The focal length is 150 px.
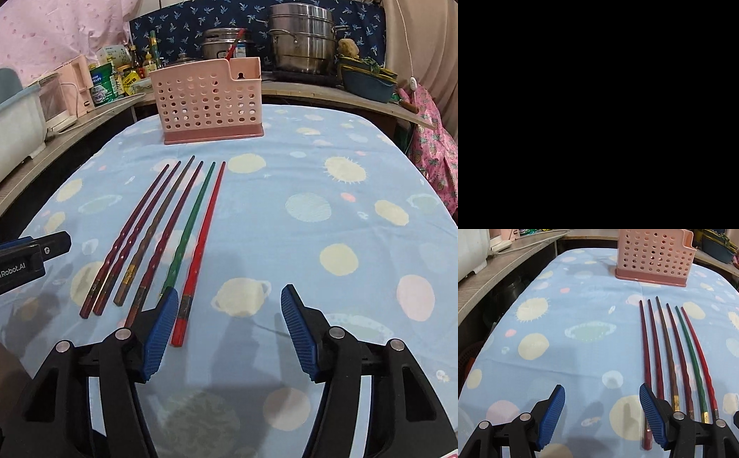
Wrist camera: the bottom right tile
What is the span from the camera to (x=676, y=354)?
19.6cm

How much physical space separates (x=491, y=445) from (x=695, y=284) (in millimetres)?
492

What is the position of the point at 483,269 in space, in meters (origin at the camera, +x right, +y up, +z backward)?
(-0.302, 0.193, -0.279)

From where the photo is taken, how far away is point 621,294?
0.284 metres

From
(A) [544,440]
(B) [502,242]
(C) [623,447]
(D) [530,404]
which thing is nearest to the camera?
(A) [544,440]

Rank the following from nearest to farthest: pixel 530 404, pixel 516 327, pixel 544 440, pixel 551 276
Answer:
pixel 544 440 → pixel 530 404 → pixel 516 327 → pixel 551 276

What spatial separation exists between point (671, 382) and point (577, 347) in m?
0.128

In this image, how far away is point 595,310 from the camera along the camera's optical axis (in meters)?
0.252

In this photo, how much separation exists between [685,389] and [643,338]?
93 millimetres

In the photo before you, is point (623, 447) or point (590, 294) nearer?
point (623, 447)

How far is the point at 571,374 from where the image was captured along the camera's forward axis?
0.177m

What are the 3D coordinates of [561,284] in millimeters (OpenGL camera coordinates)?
(-83, 130, -311)

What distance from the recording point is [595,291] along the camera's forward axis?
0.290 m

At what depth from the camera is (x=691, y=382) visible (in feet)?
0.547

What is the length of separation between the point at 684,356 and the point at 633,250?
235 millimetres

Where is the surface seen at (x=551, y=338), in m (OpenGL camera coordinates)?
(-0.067, 0.007, -0.213)

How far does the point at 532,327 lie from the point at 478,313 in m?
0.504

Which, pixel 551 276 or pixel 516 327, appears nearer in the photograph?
pixel 516 327

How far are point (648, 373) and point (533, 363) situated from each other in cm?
14.7

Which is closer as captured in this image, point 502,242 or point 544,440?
point 544,440

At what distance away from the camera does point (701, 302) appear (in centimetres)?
28.2

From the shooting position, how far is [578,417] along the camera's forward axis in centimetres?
14.5

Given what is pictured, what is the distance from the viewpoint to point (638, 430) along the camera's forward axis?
5.33 inches
